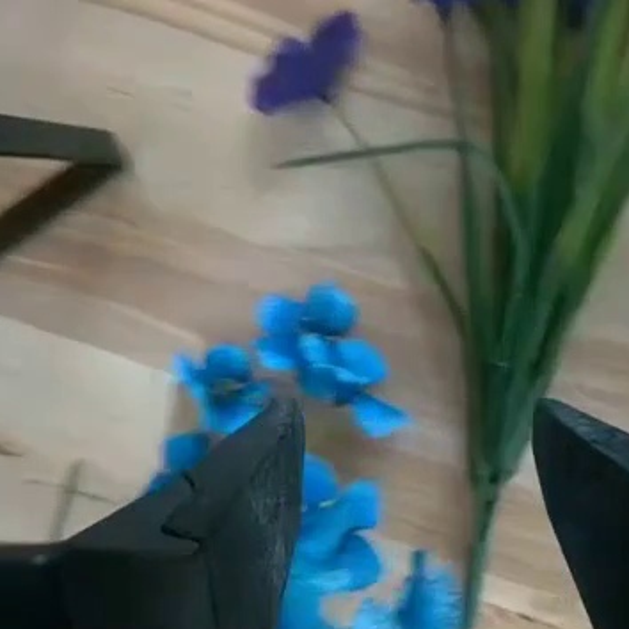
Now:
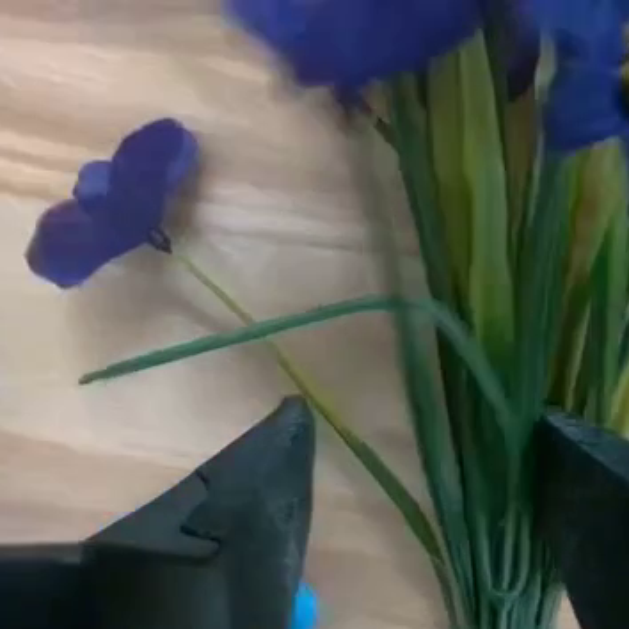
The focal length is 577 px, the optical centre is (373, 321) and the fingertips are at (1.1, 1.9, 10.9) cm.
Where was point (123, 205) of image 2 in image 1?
[308, 65]
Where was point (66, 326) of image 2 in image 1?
[247, 146]
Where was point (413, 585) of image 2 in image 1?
[440, 366]
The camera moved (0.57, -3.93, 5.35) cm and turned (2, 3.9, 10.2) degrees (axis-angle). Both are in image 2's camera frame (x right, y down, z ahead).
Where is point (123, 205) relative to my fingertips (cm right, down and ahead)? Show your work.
Same point in image 1: (308, 65)
Lens distortion: small
Corrected for the turn = (308, 65) rotated by (-2, -3.9, -10.2) degrees = (227, 105)
Disparity in x = 227 - 123 = 104 px
Pixels from centre = 227 - 373 = -146 px
Depth = (focal length * move right - pixels from centre * move ahead) / disparity = (577 * 0.57 - (-146) * 5.35) / 104 = (328.89 - (-781.1)) / 104 = 1109.99 / 104 = 10.7 cm
Right of the camera = (x - centre x) * depth / focal length = (123 - 373) * 10.7 / 577 = -4.6 cm
Down from the camera = (y - centre y) * depth / focal length = (205 - 321) * 10.7 / 577 = -2.2 cm
From the fingertips = (right, down, depth) - fingertips = (-4.6, -2.2, 10.7) - (1.1, 1.9, 10.9) = (-5.7, -4.1, -0.2) cm
Between the fingers? no
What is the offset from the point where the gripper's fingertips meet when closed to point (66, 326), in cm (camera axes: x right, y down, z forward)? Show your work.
Same point in image 1: (247, 146)
Lens distortion: small
Corrected for the turn = (247, 146) rotated by (-2, -3.9, -10.2) degrees = (179, 193)
Disparity in y = 193 - 326 = -133 px
Pixels from centre = 193 - 321 = -128 px
Depth = (focal length * move down - pixels from centre * move ahead) / disparity = (577 * (-3.93) - (-128) * 5.35) / (-133) = (-2267.61 - (-684.8)) / (-133) = -1582.81 / (-133) = 11.9 cm
Right of the camera = (x - centre x) * depth / focal length = (66 - 373) * 11.9 / 577 = -6.3 cm
Down from the camera = (y - centre y) * depth / focal length = (326 - 321) * 11.9 / 577 = 0.1 cm
From the fingertips = (right, down, depth) - fingertips = (-6.3, 0.1, 11.9) - (1.1, 1.9, 10.9) = (-7.4, -1.8, 1.0) cm
Between the fingers? no
